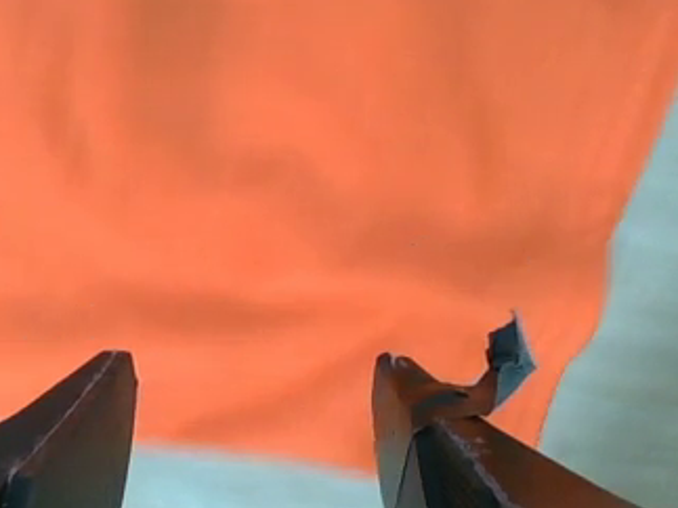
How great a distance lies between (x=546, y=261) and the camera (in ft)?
0.921

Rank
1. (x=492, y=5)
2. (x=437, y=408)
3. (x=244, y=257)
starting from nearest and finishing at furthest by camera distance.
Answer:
1. (x=437, y=408)
2. (x=492, y=5)
3. (x=244, y=257)

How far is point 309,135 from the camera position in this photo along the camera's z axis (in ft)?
0.843

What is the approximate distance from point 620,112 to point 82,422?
20.8 cm

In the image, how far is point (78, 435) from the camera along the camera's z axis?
0.104 m

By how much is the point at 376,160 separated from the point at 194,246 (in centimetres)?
6.6

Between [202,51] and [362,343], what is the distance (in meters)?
0.113

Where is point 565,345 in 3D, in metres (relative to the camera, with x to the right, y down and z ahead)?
(0.078, 0.032, 0.294)

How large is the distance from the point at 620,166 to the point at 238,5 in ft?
0.426

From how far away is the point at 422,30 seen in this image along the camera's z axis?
0.247 metres

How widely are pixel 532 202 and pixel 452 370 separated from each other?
0.217 ft

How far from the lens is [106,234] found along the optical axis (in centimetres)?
26.5

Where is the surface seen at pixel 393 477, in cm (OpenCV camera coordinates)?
(0.9, 3.6, 13.2)

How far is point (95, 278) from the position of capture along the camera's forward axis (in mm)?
271

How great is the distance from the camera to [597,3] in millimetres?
248

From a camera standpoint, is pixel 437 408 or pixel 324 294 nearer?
pixel 437 408

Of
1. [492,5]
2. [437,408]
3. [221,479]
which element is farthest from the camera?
[221,479]

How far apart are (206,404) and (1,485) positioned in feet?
0.705

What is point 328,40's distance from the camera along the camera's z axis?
24.6cm

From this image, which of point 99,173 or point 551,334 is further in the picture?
point 551,334

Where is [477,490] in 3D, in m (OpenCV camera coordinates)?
(0.014, 0.025, 0.087)

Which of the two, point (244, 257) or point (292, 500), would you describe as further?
point (292, 500)

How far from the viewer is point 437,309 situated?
11.22 inches
